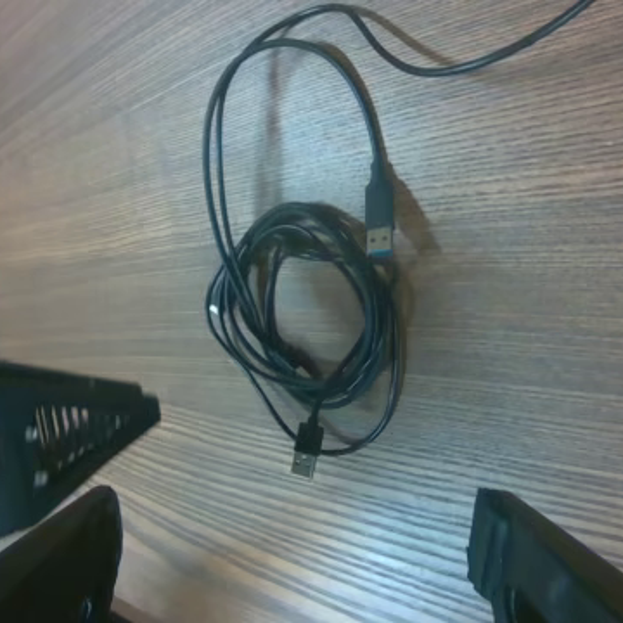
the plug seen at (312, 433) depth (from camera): 33.5 cm
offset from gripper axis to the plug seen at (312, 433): 0.4 cm to the right and 13.5 cm down
